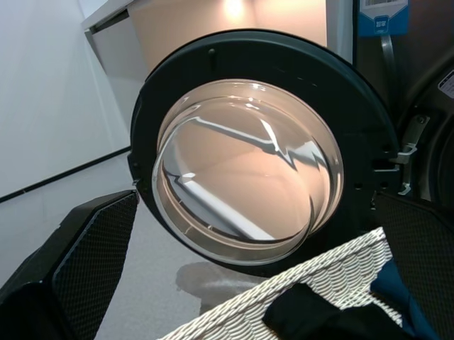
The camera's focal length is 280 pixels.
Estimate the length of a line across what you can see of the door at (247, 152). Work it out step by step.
True span ≈ 40.6 cm
Edge pixels: (145, 203), (372, 90)
Span in the image = √((372 - 145)² + (203 - 90)²) = 254 px
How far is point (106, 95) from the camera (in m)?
1.649
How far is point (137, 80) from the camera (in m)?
1.131
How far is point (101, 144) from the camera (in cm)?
175.8
